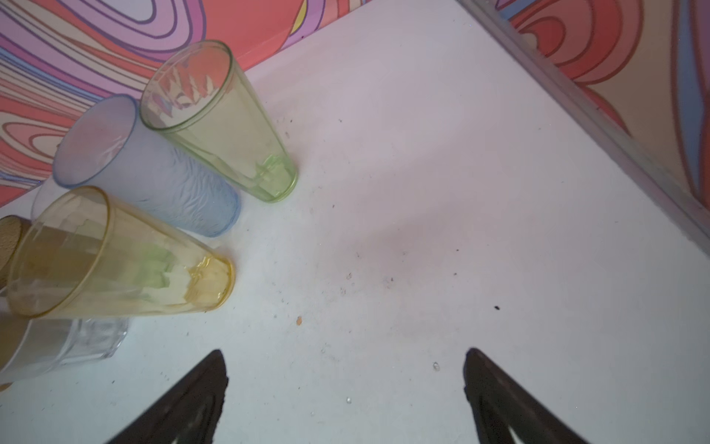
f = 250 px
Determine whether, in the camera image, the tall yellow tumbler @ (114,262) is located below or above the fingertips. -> above
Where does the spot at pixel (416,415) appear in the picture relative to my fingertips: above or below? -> below
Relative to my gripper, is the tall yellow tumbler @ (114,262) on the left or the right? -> left
